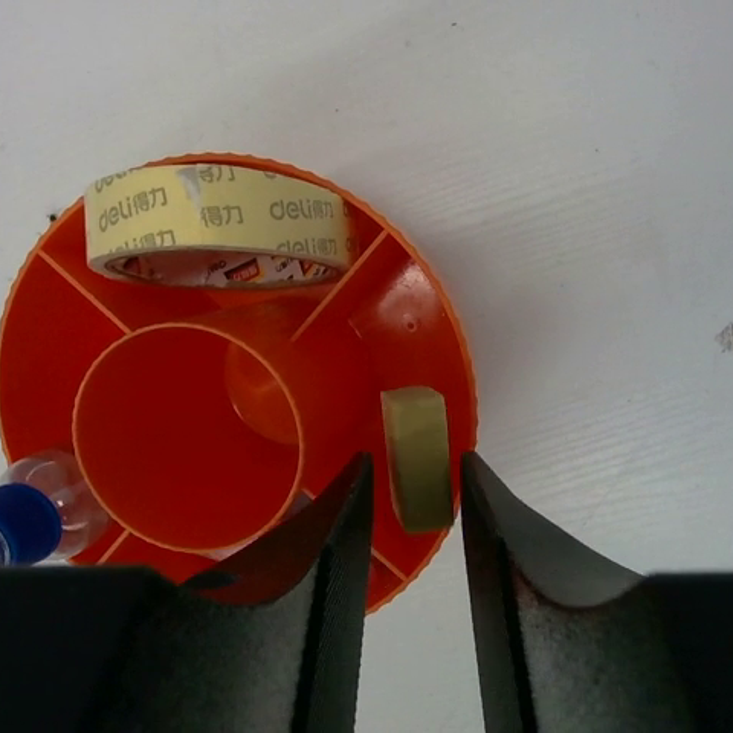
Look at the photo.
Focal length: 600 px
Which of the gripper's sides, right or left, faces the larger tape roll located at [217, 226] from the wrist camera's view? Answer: left
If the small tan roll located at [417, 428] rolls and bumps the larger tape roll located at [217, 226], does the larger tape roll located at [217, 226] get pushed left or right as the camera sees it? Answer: left
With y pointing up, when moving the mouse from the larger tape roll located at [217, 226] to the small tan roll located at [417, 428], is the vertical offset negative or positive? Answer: negative
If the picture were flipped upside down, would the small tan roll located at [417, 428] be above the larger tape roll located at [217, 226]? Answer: yes
